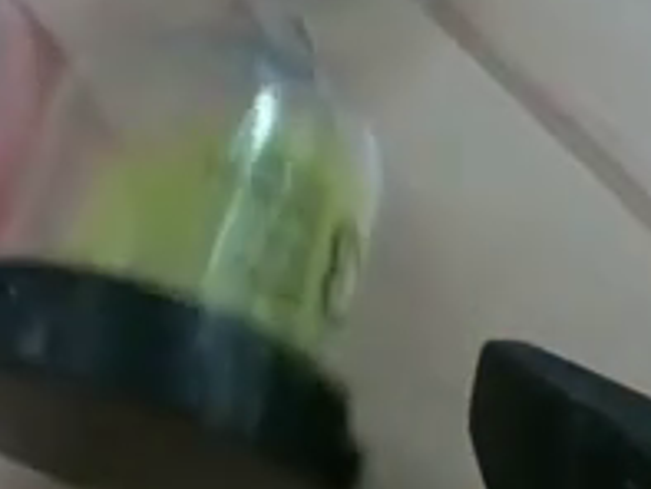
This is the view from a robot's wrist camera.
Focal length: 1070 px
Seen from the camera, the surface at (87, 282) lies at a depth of 9 centimeters.
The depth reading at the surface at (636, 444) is 9 centimeters.
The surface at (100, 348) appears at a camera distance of 9 centimeters.
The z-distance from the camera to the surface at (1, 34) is 14 centimeters.
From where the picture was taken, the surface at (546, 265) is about 14 centimeters away.
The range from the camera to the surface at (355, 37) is 15 centimeters.
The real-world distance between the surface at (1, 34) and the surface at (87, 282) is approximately 6 centimeters.
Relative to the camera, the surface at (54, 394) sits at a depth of 9 centimeters.
